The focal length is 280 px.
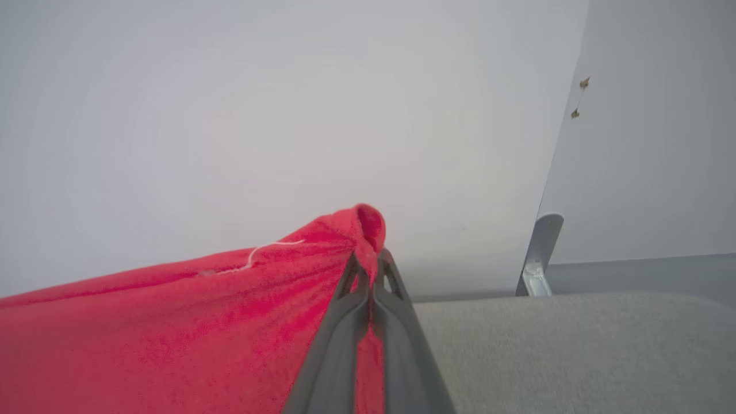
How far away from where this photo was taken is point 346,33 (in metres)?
0.25

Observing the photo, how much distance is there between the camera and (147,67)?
0.27 metres

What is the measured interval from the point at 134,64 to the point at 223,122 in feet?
0.30

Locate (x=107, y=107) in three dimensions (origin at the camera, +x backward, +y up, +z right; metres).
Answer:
(-0.295, 0.107, -0.276)

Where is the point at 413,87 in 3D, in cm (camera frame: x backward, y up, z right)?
(-28.6, 12.1, 4.7)

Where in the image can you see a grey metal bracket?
[537, 259]

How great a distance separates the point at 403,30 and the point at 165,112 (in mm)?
258

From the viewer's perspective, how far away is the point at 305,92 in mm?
284

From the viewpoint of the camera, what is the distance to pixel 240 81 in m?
0.28

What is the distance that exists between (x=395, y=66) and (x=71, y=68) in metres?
0.32

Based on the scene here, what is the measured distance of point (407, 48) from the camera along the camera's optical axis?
0.26m

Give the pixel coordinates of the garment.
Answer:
(173,333)

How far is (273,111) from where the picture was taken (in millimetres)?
298

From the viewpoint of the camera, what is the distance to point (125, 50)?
10.19 inches

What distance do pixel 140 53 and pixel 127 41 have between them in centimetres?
1.3

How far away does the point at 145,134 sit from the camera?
316 mm
